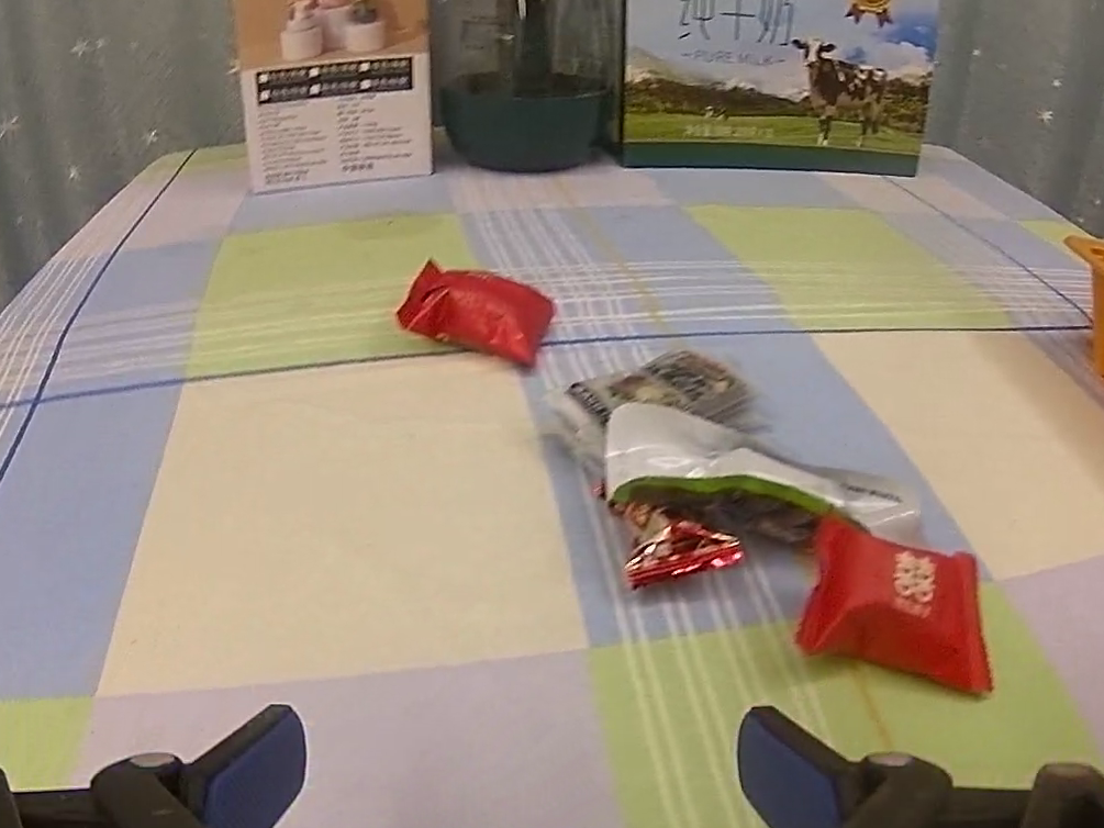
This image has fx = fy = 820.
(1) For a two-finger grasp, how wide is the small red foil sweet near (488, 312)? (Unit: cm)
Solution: approx. 3.5 centimeters
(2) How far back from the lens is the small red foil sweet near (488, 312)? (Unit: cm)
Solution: approx. 34.5 centimeters
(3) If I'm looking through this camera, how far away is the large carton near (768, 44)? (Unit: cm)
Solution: approx. 52.6 centimeters
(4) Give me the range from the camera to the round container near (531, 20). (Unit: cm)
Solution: approx. 49.7 centimeters
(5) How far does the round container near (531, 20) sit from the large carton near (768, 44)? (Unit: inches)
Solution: approx. 7.2 inches
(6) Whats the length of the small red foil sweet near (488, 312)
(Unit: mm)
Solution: approx. 63 millimeters
